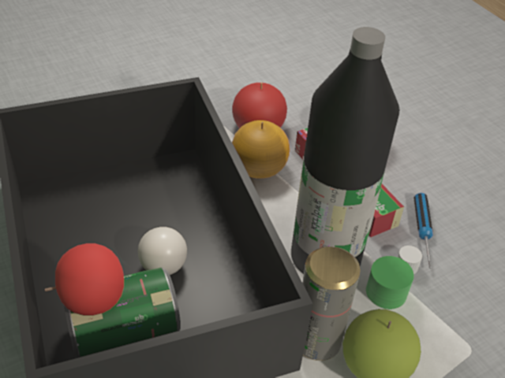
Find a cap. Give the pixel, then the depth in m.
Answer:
(411,257), 0.802 m

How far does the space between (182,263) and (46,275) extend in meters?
0.160

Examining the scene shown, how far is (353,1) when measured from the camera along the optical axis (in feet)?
4.223

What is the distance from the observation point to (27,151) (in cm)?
85.7

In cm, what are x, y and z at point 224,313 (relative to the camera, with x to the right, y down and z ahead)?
(-3.2, 14.0, 75.6)

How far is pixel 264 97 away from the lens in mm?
936

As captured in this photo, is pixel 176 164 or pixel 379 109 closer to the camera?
pixel 379 109

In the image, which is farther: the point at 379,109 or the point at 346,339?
the point at 346,339

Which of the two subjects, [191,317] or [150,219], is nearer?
[191,317]

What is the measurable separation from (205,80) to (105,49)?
19.0cm

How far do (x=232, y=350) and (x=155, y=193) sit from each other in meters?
0.310

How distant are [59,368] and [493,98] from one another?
32.00 inches

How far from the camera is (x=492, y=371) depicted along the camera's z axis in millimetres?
723

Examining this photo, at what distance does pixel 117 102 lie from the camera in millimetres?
853

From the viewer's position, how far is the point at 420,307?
2.554 feet

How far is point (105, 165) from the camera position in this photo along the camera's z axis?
0.918 m

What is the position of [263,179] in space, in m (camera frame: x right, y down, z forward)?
(0.015, -0.012, 0.919)

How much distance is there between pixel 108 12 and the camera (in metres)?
1.213
